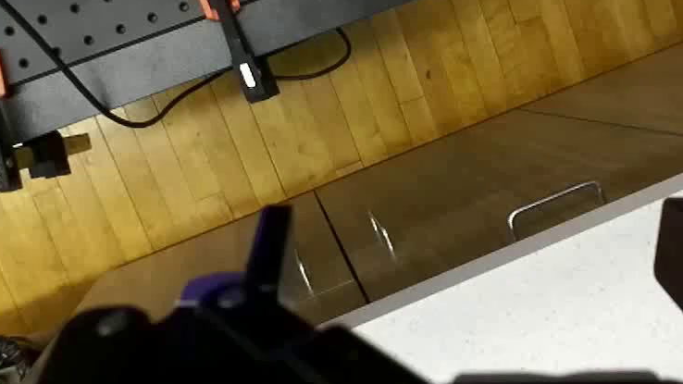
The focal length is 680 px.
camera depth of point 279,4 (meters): 0.52
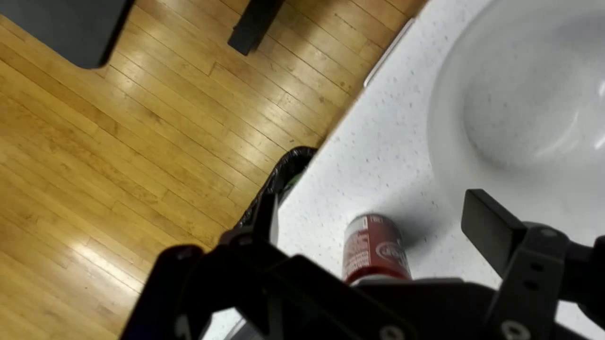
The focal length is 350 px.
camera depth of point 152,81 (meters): 1.21
